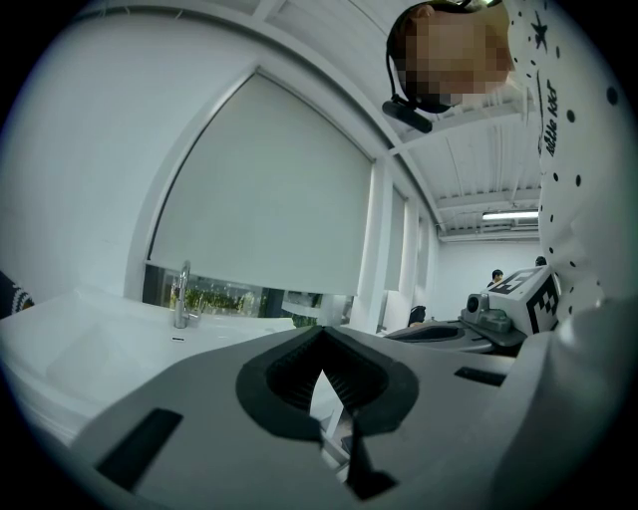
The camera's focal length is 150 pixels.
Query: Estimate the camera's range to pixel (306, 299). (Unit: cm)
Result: Close to 148.3 centimeters.
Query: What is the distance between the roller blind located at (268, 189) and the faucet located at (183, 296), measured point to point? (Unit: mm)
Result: About 705 millimeters.
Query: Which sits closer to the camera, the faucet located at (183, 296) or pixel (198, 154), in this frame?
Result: The faucet located at (183, 296) sits closer.
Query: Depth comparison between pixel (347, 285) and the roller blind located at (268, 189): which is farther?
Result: Pixel (347, 285).
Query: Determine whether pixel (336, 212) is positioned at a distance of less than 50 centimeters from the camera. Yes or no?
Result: no
